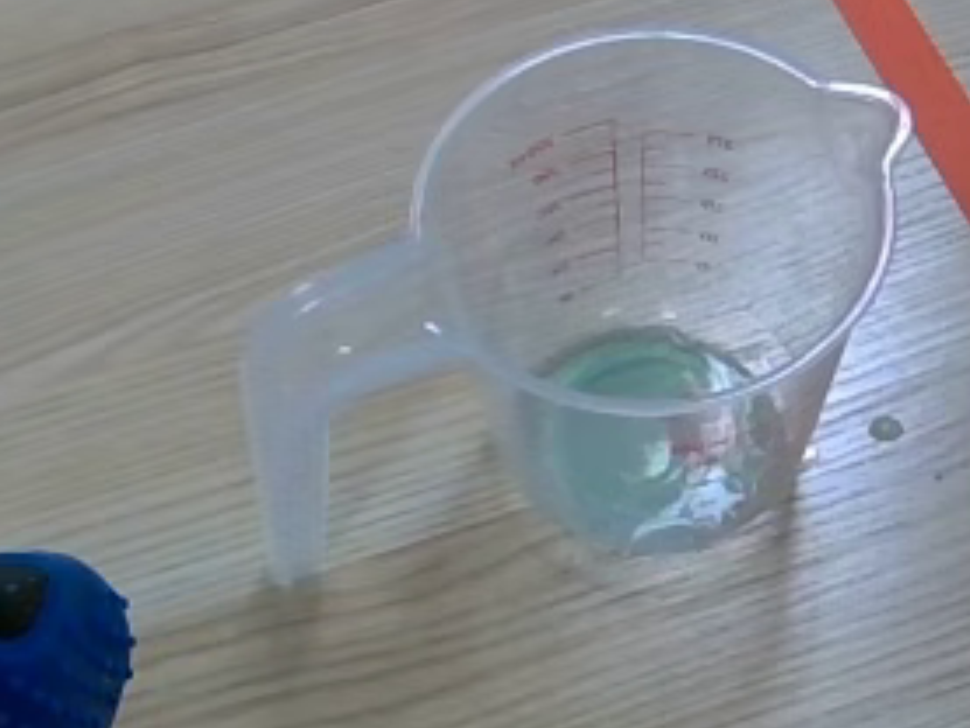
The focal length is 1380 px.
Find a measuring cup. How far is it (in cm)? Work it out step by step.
Location: (642, 246)
Opposite edges: (560, 48), (601, 543)
Size in the image = sqrt((601 - 560)^2 + (543 - 48)^2) = 497 px
True size ≈ 11.1 cm
Distance from the camera = focal length * true size / size in the image = 1380 * 11.1 / 497 = 30.8 cm
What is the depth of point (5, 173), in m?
0.387
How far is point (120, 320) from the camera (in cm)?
36.5
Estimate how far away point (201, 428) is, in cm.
35.0
